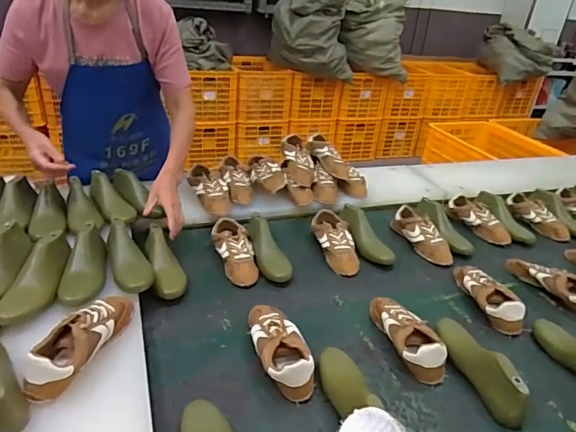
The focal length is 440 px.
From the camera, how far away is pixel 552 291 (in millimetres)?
1076

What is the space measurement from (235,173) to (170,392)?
73.9 centimetres

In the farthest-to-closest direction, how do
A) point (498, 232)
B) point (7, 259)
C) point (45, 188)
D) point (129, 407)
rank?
point (498, 232) > point (45, 188) > point (7, 259) > point (129, 407)

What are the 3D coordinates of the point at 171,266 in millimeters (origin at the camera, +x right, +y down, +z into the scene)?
(-268, 115, 1018)

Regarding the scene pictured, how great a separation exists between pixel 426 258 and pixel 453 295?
157mm

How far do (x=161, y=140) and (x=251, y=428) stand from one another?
3.108ft

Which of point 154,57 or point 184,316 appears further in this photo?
point 154,57

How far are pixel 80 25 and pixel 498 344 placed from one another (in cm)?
120.8

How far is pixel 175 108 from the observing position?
3.961ft

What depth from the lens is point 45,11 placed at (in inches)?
41.80

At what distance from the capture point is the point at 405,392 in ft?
2.66

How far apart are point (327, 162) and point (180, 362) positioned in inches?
31.69

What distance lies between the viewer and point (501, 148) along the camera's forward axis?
237.6 centimetres

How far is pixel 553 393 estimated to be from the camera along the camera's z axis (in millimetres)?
839

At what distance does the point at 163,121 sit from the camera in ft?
4.42

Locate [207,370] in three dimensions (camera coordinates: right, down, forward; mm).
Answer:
(-148, 283, 812)

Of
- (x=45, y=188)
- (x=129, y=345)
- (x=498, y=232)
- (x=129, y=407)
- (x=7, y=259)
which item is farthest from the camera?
(x=498, y=232)

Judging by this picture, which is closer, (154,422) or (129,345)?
(154,422)

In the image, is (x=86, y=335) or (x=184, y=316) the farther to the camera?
(x=184, y=316)

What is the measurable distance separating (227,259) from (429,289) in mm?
504

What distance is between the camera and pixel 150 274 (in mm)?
948

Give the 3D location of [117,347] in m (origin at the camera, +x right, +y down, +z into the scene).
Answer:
(-0.297, 0.228, 0.770)

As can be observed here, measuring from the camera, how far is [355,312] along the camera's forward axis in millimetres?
997
